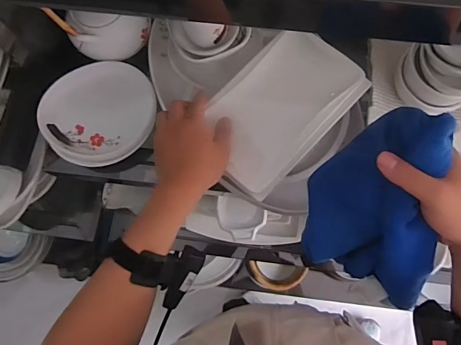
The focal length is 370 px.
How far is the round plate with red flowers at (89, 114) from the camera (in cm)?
59.1
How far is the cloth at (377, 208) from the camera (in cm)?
39.9
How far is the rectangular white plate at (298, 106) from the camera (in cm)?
53.6
